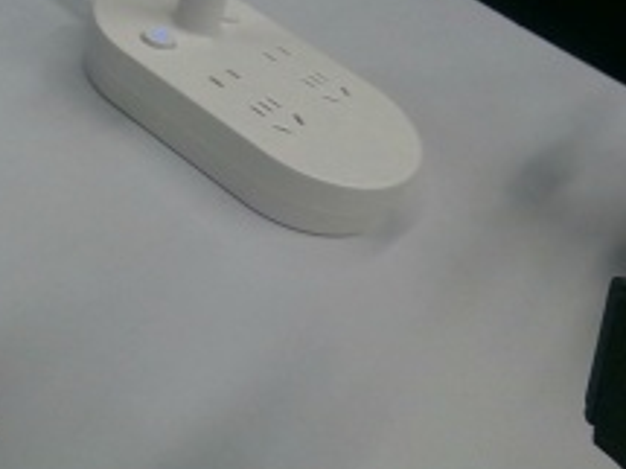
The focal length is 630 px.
<question>Are the camera and point (345, 435) separated by more than 520 millimeters?</question>
<answer>no</answer>
<question>What is the distance between the camera and point (149, 59)?</question>
<answer>277 millimeters</answer>
<question>Is it point (464, 56) or point (502, 208) that's farther from the camera?</question>
<answer>point (464, 56)</answer>
<question>Is point (388, 356) more distant from the camera than 330 millimeters?</question>
<answer>no</answer>
<question>Looking at this photo, what's the depth of point (414, 356)?</question>
<answer>257 millimeters</answer>
<question>Estimate the distance from the camera to point (275, 155).</question>
<answer>261 millimeters</answer>
